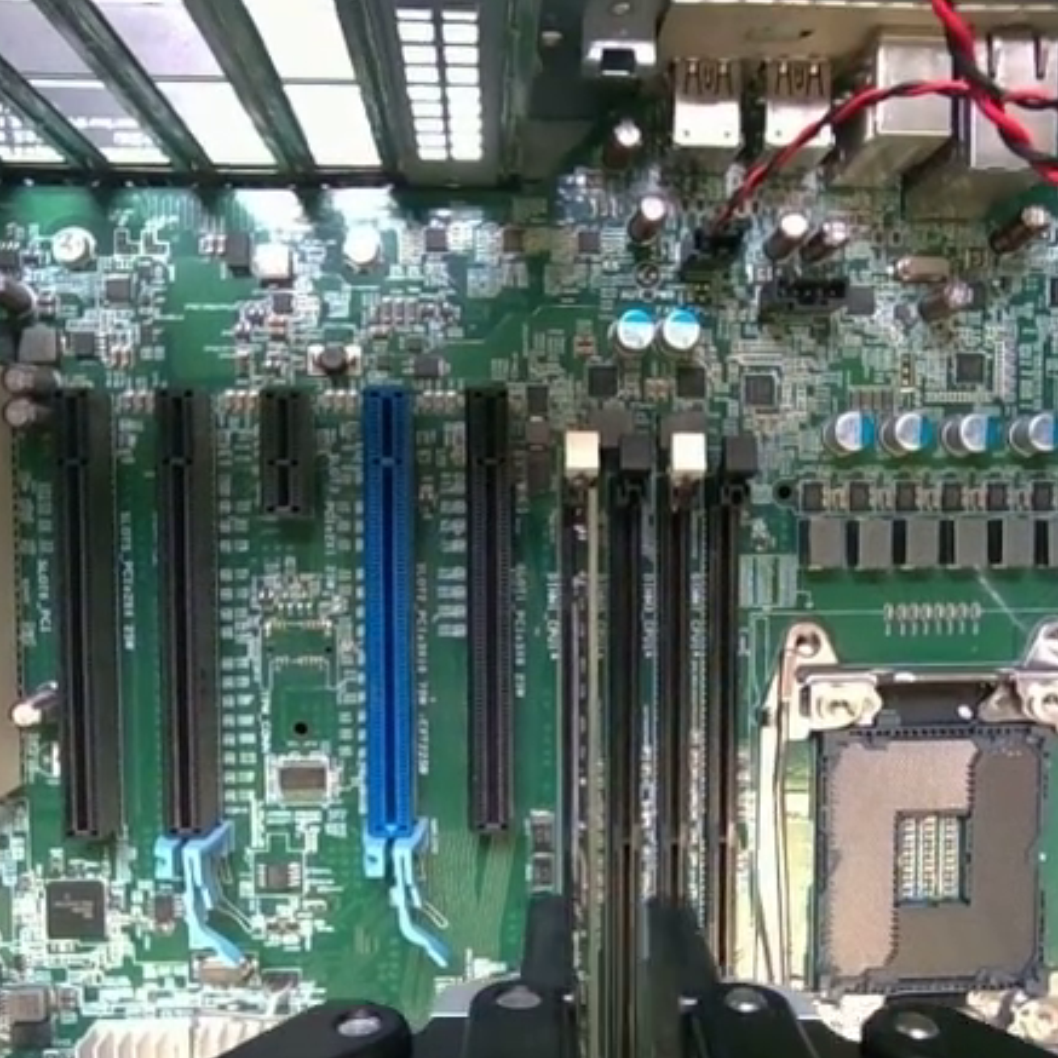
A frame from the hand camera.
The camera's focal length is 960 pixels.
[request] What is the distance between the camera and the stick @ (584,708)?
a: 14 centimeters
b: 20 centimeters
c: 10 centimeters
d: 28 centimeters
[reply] b
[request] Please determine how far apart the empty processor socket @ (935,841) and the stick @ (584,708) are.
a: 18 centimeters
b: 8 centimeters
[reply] b
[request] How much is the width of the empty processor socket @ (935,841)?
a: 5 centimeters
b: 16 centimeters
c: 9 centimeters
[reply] a
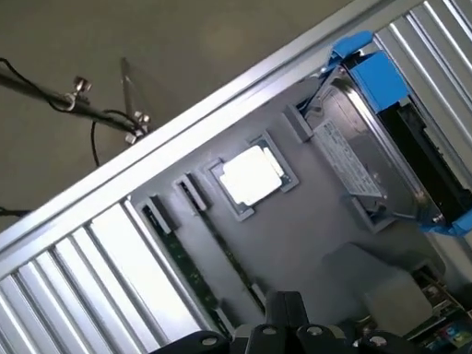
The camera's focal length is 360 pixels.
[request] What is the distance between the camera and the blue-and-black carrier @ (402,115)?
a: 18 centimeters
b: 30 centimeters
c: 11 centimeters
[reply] a
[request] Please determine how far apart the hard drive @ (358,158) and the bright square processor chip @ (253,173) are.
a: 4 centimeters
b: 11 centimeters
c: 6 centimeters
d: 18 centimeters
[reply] b
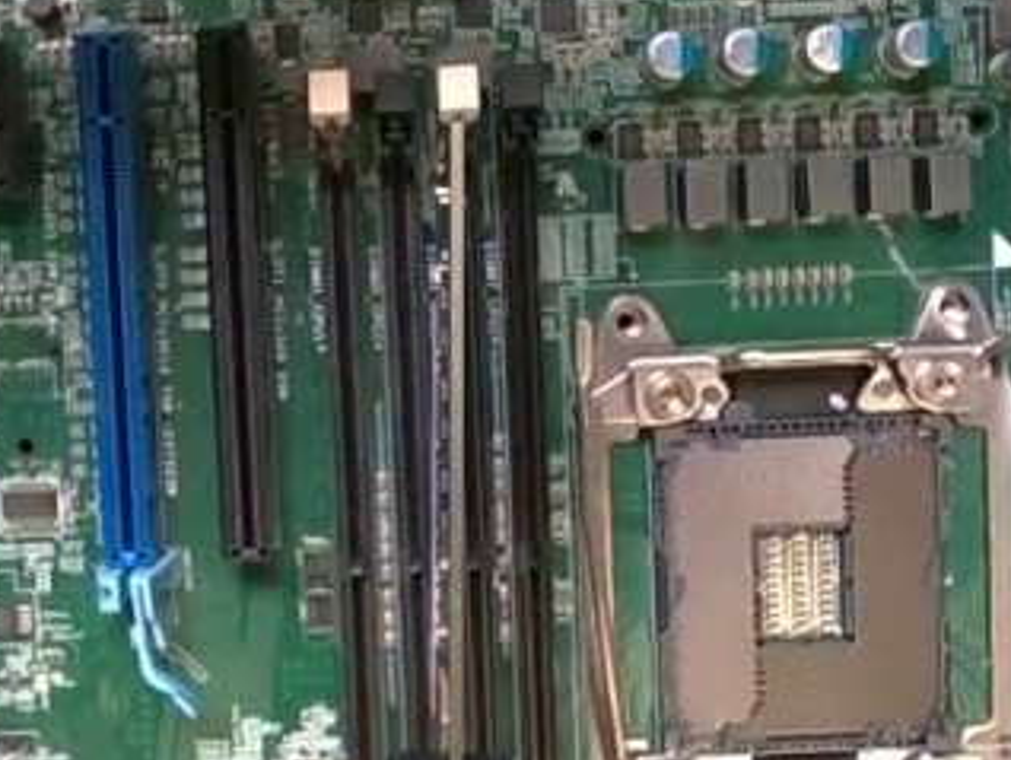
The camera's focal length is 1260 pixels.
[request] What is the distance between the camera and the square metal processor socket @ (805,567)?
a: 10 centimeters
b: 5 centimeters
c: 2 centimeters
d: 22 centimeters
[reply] d
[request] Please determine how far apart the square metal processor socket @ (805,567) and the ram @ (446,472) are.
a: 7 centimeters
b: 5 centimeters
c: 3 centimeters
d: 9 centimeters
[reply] a
